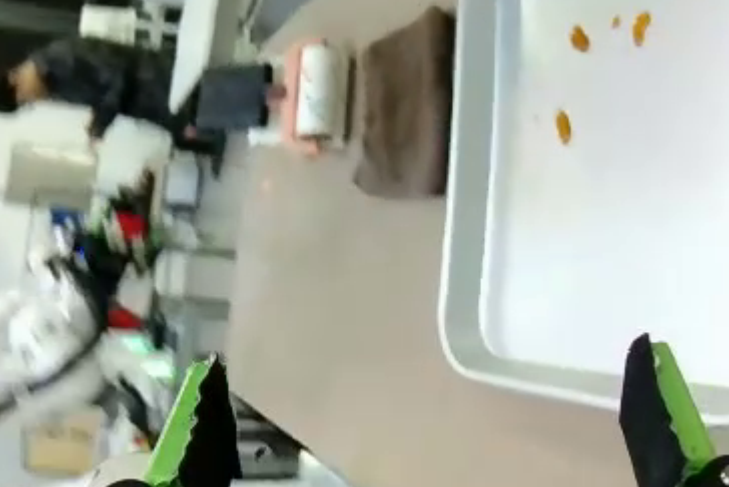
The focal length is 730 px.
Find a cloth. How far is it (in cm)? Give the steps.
Location: (405, 65)
Opposite edges: (400, 198), (409, 24)
Size in pixels = sqrt((409 - 400)**2 + (198 - 24)**2) = 174 px
Physical size ~ 16.0 cm
Depth = focal length * physical size / size in pixels = 730 * 16.0 / 174 = 67.1 cm
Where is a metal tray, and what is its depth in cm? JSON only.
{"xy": [663, 223], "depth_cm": 34.2}
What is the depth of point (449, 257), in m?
0.503
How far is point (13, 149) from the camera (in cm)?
616.1
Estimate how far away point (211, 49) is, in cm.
193.8
